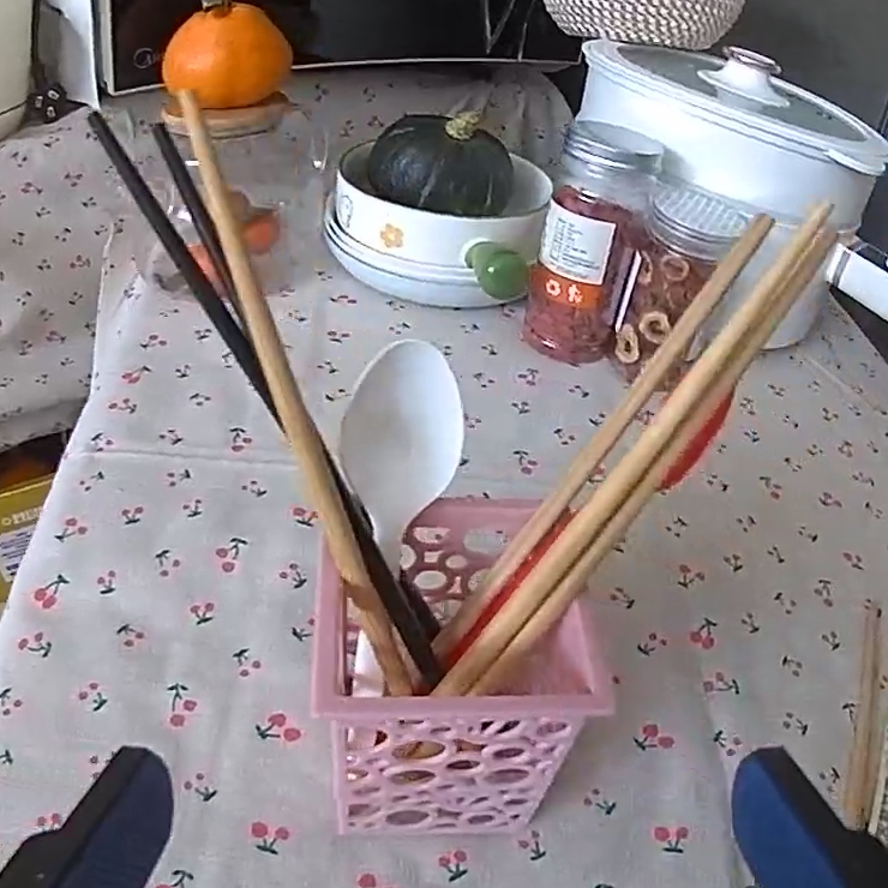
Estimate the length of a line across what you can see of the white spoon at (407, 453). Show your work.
Real size: about 3.6 cm
Endpoints: (344, 414), (450, 480)
Size in the image = sqrt((450 - 344)^2 + (480 - 414)^2) = 125 px
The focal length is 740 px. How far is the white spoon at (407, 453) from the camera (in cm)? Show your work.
Depth = focal length * real size / size in the image = 740 * 3.6 / 125 = 21.3 cm
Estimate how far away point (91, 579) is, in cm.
30.4
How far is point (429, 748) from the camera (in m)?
0.203
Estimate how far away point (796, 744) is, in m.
0.294
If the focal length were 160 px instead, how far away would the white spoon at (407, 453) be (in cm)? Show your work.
Depth = focal length * real size / size in the image = 160 * 3.6 / 125 = 4.6 cm
